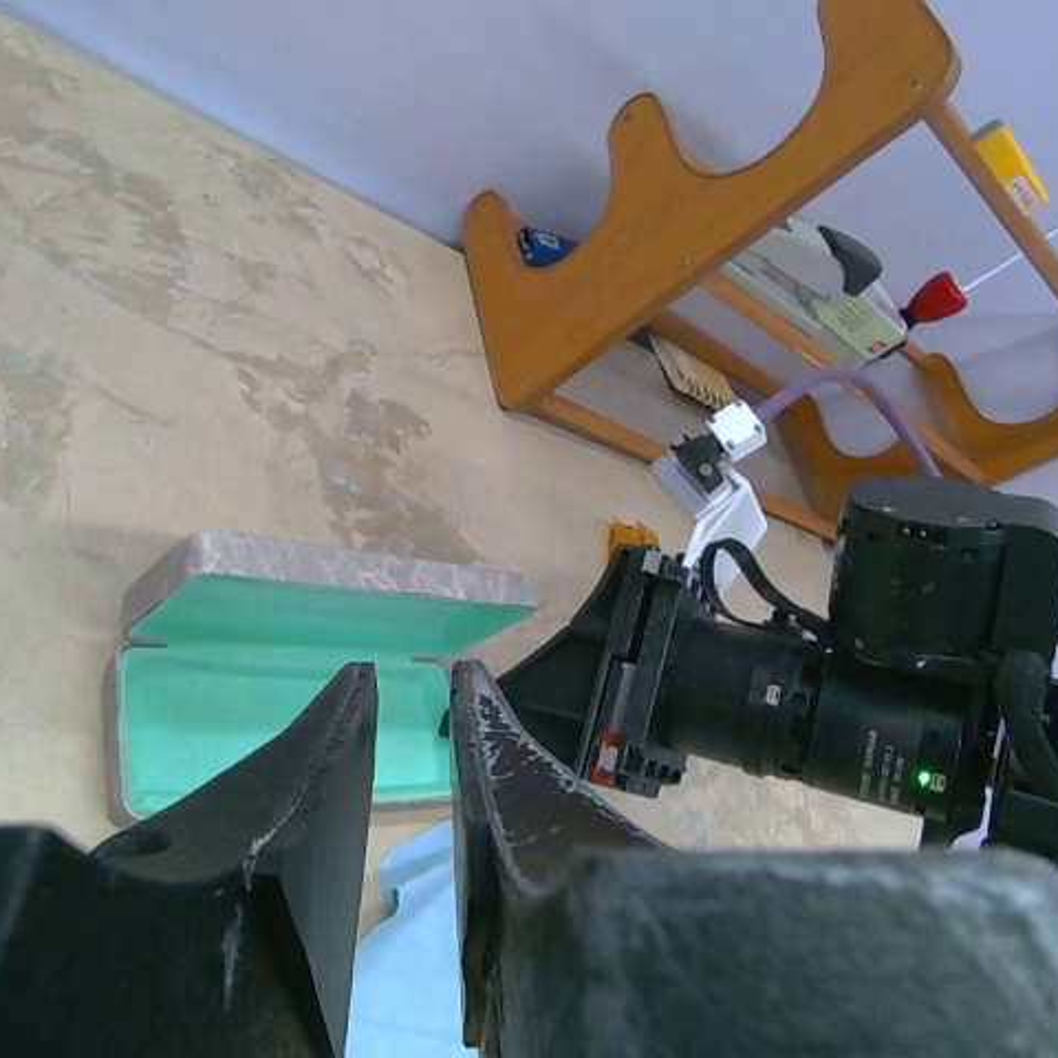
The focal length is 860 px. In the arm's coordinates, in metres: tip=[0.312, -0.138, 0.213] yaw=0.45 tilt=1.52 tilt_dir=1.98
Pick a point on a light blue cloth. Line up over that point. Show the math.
Light blue cloth: pixel (408, 957)
Going straight down, the gripper lands at: (40, 922)
Gap right in the image ≈ 0.145 m
Gap up in the image ≈ 0.010 m (measured in the arm's xy plane; from this camera angle, the point appears below the landing spot)
Image right, in the arm's axes = (cos(yaw), sin(yaw)) = (cos(0.45), sin(0.45)) = (0.900, 0.435)
Image up, in the arm's axes = (-sin(yaw), cos(yaw)) = (-0.435, 0.900)
Move = gap right × image right + gap up × image up = 0.145 × (0.900, 0.435) + 0.010 × (-0.435, 0.900) = (0.126, 0.072) m
Target = tip + move = (0.312, -0.138) + (0.126, 0.072) = (0.438, -0.066) m
Distance to move = √(0.126² + 0.072²) = 0.145 m
Lined up before moving (within 0.02 m)? 0.145 ≥ 0.02, so no
